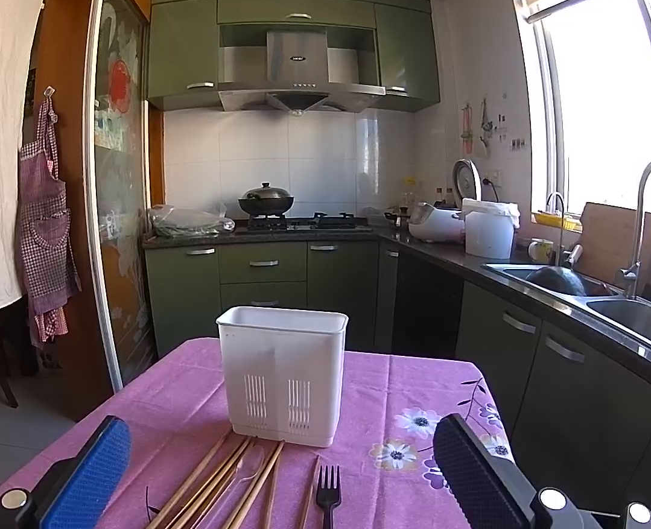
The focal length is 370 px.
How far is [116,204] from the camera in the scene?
4.975 ft

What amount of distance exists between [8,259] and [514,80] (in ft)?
7.709

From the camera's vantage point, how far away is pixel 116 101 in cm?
145.7

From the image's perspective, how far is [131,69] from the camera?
5.261 feet

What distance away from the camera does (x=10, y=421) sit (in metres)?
1.283

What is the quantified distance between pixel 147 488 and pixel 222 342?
7.53 inches

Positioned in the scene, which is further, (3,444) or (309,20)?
(309,20)

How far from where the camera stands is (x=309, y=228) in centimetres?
208.5

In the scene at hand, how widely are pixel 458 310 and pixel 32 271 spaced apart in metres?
1.580

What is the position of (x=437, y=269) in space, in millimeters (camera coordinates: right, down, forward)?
(425, 10, 1368)

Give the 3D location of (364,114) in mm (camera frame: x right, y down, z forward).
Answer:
(294, -1053, 2459)

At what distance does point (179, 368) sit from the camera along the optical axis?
0.607 metres

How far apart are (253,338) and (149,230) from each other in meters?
1.812

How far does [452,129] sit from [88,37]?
6.484 feet

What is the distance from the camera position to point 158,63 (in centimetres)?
178.3

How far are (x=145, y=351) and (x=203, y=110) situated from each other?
5.191 ft

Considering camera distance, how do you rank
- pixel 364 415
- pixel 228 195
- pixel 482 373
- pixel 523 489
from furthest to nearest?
pixel 228 195 → pixel 482 373 → pixel 364 415 → pixel 523 489

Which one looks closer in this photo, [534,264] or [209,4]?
[534,264]

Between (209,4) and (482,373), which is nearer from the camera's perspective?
(482,373)

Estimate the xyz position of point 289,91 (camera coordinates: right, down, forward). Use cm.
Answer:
(-17.5, -98.4, 194.3)

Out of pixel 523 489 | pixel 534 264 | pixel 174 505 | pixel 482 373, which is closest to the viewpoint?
pixel 523 489

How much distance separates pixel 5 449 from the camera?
107.9cm

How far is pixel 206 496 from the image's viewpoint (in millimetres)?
317
